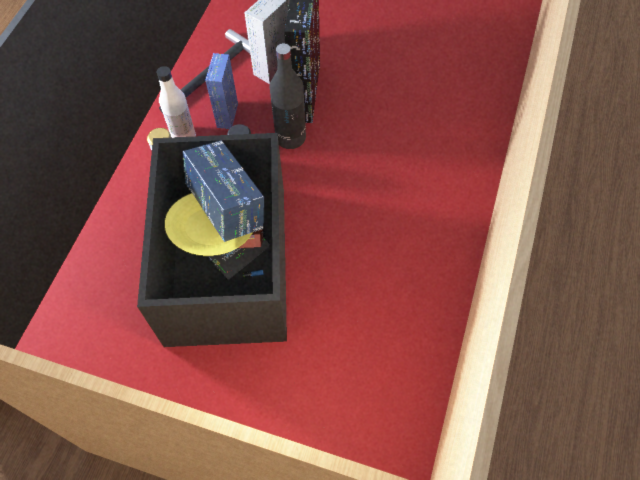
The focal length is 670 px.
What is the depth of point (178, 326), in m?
1.304
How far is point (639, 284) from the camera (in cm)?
214.3
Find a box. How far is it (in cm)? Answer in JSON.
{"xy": [223, 190], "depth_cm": 127.5}
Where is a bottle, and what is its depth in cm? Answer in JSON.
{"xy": [287, 101], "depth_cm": 148.6}
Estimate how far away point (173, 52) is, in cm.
254.0
